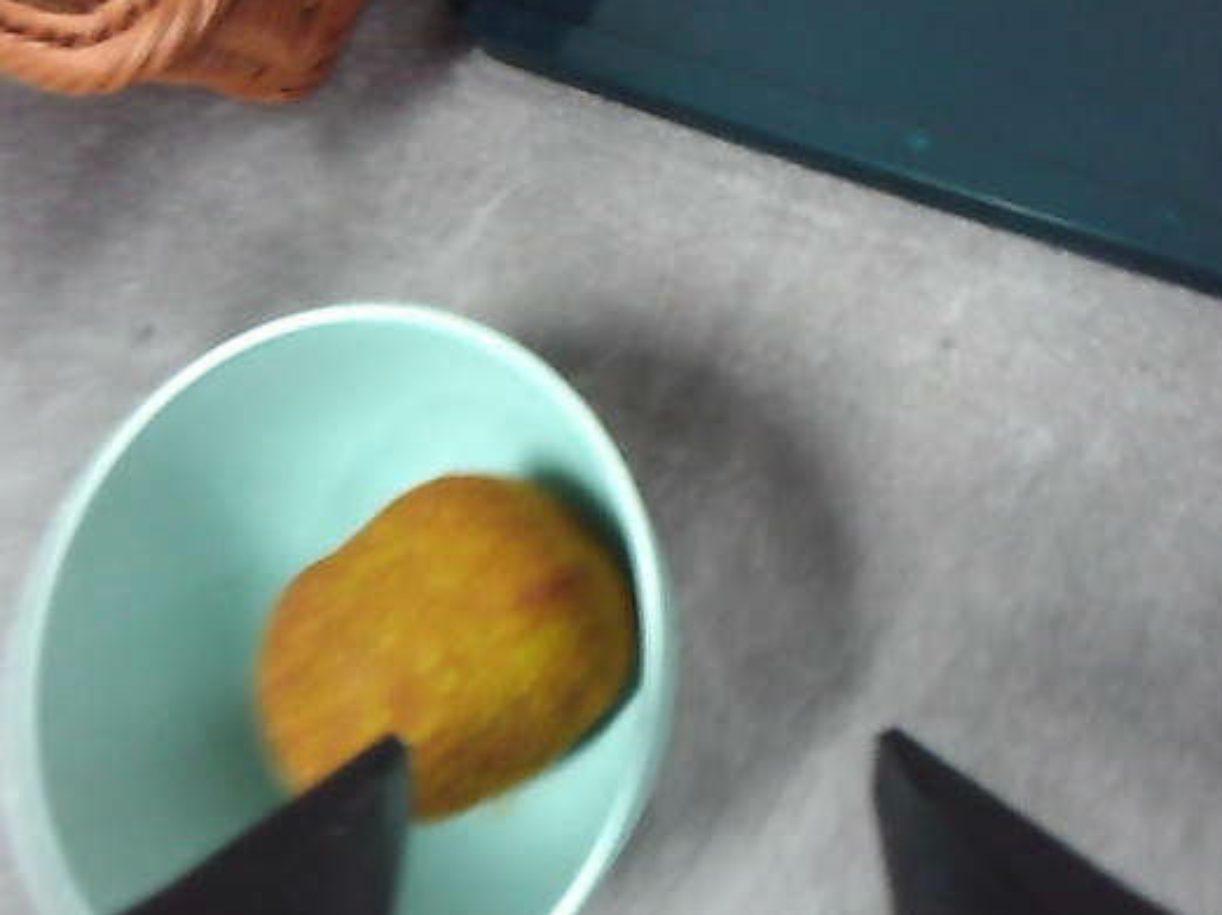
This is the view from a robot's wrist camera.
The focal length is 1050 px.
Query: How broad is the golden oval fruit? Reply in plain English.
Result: My estimate is 7.0cm.
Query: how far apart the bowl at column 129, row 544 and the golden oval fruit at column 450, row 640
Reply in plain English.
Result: About 6.6cm.
